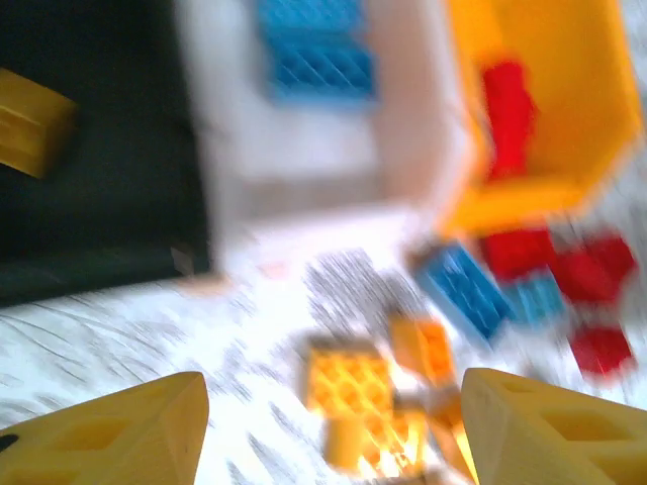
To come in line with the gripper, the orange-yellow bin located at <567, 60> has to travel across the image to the left.
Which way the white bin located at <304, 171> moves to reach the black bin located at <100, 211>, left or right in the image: left.
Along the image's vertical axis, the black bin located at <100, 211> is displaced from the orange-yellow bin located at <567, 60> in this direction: down.
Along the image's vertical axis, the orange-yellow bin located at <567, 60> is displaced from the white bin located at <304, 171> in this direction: up.
